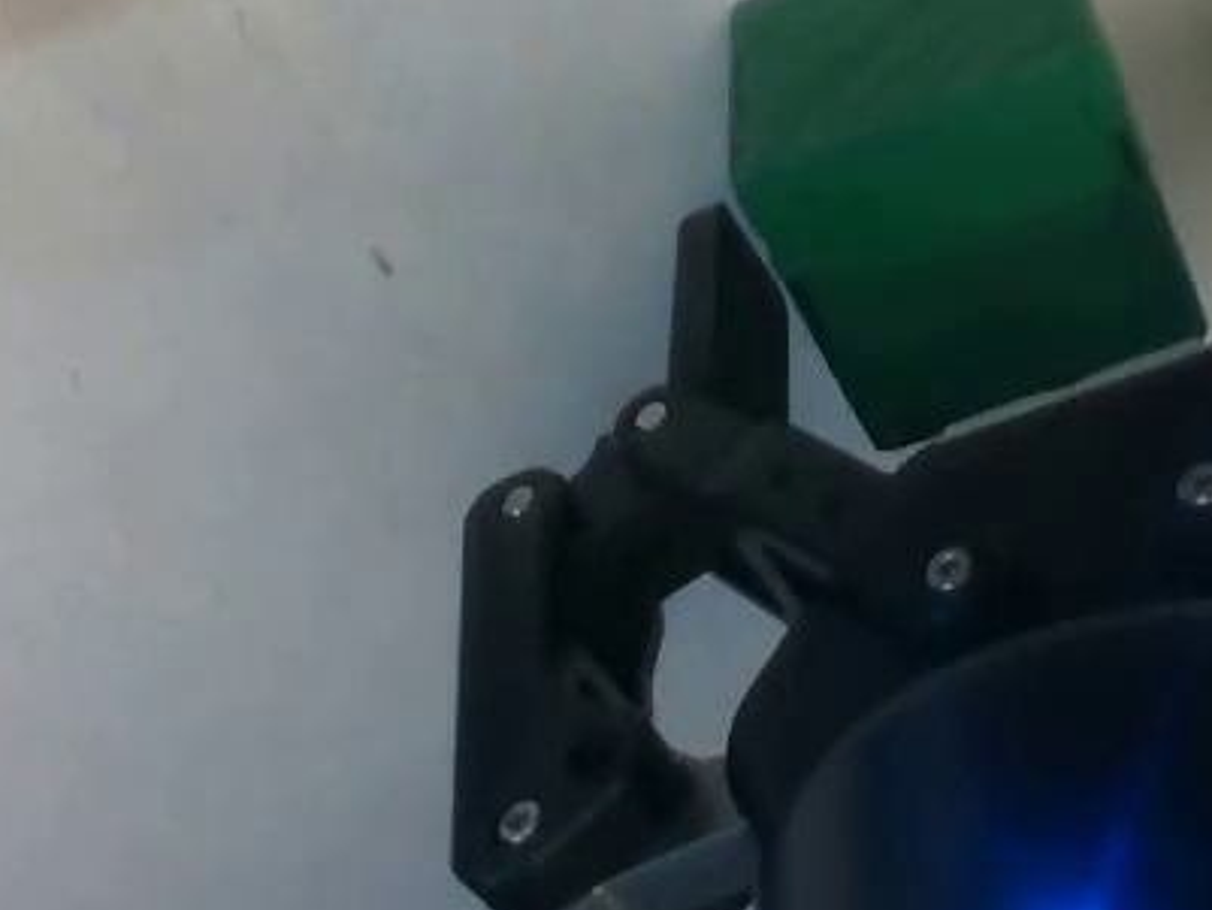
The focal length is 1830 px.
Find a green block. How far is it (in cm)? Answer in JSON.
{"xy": [944, 179], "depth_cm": 22.6}
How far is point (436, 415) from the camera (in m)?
0.31
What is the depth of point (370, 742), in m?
0.36
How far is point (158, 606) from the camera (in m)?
0.34
